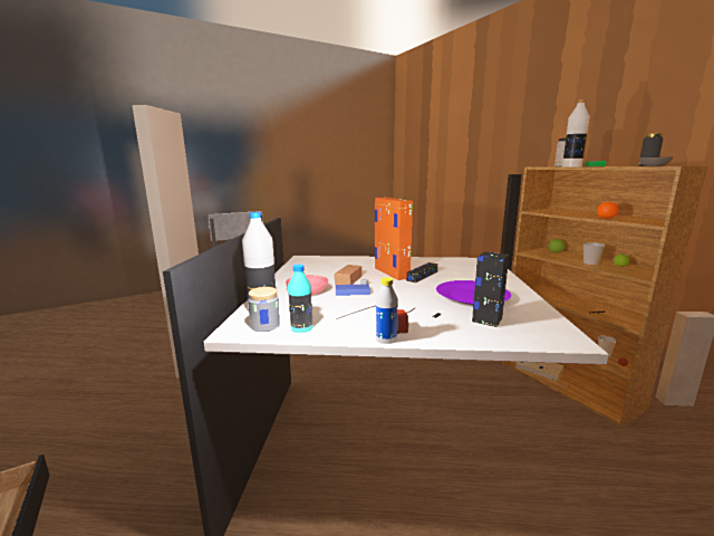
From the camera's viewpoint, the closer of the bottle seen at (300, 302) and the box seen at (348, 275) is the bottle.
The distance between the camera and the spot at (6, 516) comes out to 1.05 meters.
The distance from the camera to the spot at (325, 414) is 1.81 meters.
The z-distance from the camera to the spot at (221, 511) is 1.20 meters.
The spot at (42, 532) is at a depth of 1.24 meters.
From the spot at (393, 274) to the box seen at (348, 275) it is 0.21 meters.
